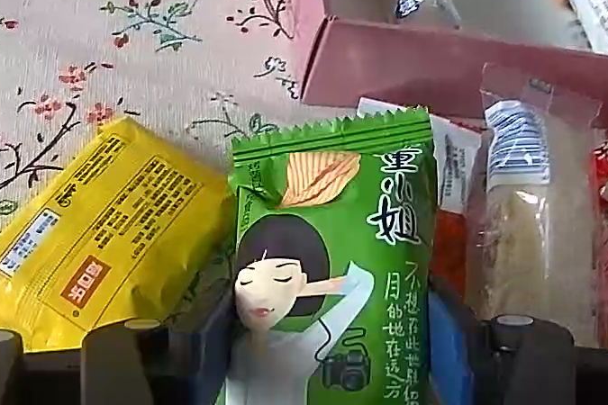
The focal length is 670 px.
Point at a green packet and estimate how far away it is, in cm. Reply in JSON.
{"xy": [324, 393], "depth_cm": 12.6}
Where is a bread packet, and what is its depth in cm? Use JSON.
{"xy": [124, 227], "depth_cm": 18.6}
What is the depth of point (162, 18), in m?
0.268
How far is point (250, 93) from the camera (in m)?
0.255
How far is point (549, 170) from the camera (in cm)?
20.8
